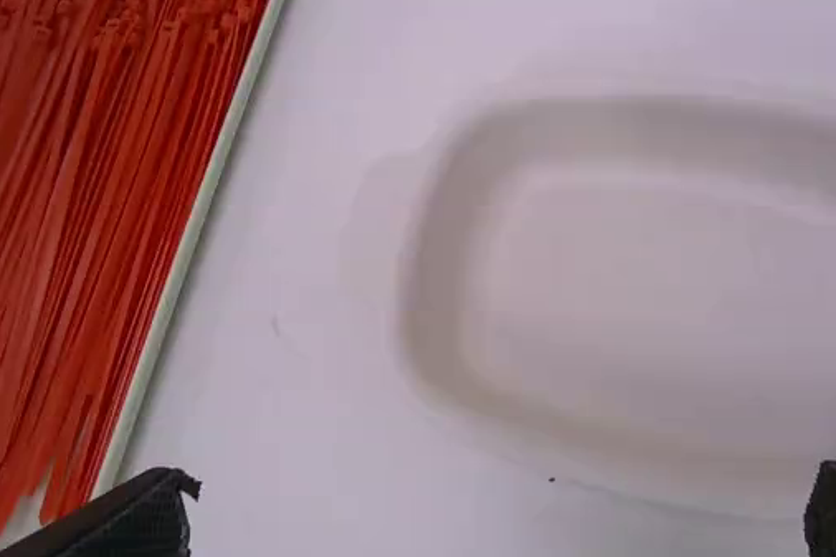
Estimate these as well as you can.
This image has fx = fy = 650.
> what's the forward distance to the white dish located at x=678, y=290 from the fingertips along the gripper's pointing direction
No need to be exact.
~16cm
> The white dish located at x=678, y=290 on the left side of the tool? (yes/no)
no
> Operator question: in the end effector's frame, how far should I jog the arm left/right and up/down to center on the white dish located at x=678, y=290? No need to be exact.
7cm to the right, 5cm down
